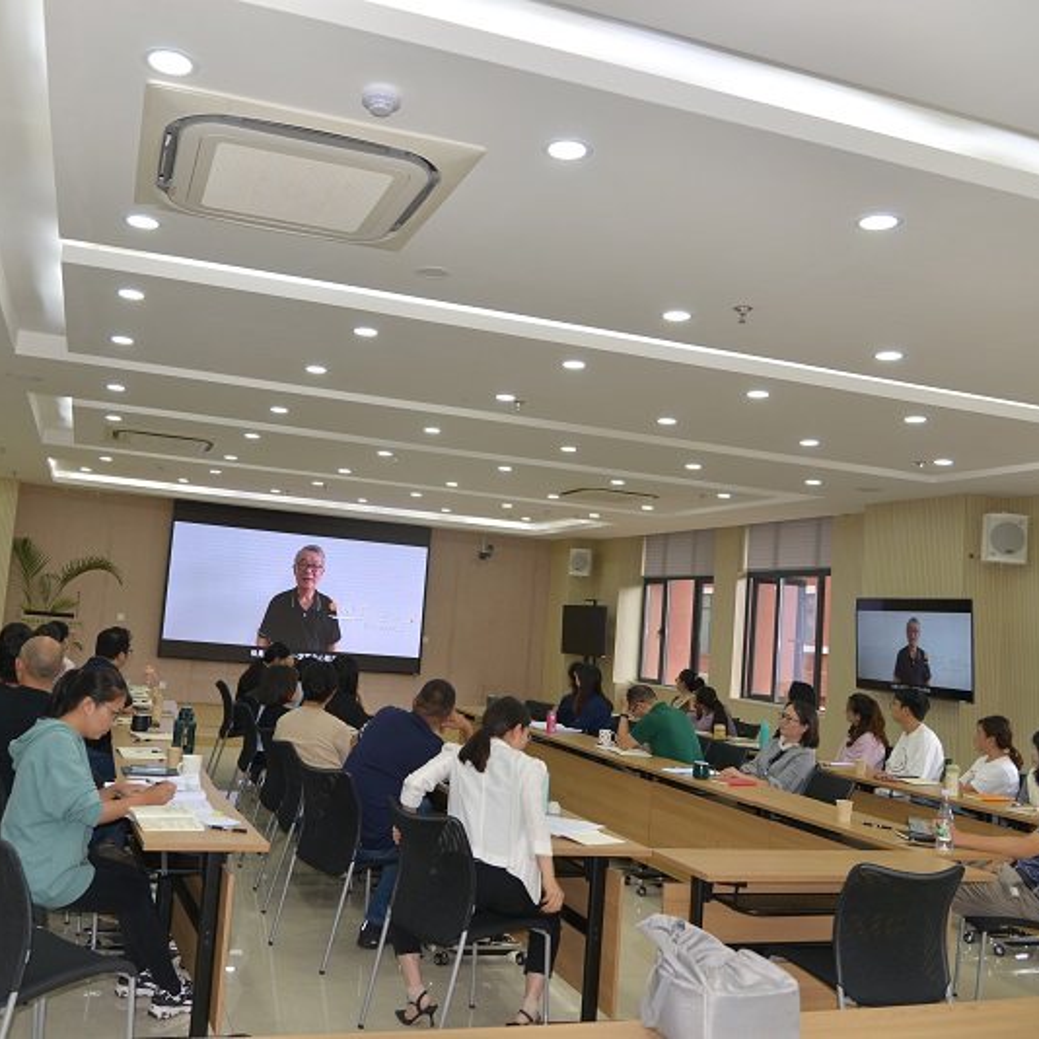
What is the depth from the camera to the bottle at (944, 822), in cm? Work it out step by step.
Edges: (945, 794), (946, 851)
Real size across the view ≈ 23.9 cm
Size in the image = √((946 - 945)² + (851 - 794)²) = 57 px
Focal length ≈ 1040 px
Distance = focal length × real size / size in the image = 1040 × 23.9 / 57 = 436.1 cm
